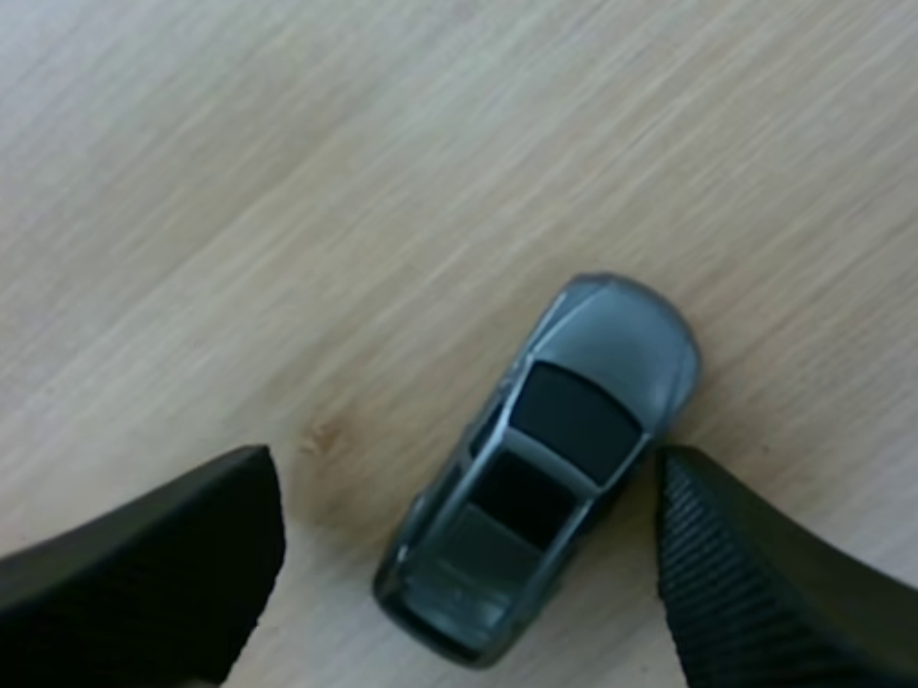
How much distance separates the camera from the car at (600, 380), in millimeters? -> Roughly 100 mm from the viewpoint.
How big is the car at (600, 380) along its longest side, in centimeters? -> Around 6.3 cm long.
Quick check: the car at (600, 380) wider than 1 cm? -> yes
